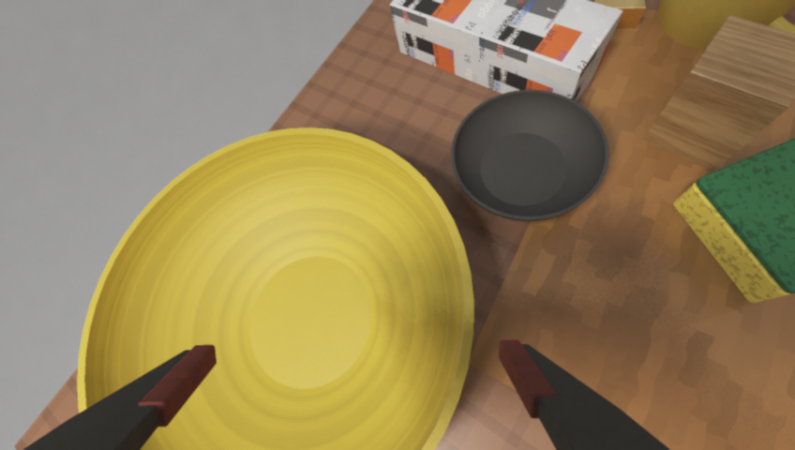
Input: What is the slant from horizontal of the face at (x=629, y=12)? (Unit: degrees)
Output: About 88 degrees.
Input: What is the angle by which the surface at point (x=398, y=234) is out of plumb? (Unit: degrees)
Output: About 53 degrees.
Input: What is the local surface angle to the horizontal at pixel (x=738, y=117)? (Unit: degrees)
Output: About 90 degrees.
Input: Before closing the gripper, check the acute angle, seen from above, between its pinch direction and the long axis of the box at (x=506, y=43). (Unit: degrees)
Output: About 37 degrees.
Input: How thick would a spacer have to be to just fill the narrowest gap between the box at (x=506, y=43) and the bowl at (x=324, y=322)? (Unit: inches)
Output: About 4.5 inches.
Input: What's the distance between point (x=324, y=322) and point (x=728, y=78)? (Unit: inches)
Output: About 10.7 inches.
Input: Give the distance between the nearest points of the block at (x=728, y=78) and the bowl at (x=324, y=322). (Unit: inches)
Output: About 6.0 inches.
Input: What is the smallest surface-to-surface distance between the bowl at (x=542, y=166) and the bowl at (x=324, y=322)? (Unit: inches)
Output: About 1.2 inches.
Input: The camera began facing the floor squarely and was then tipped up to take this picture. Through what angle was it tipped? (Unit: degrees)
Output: About 24 degrees.
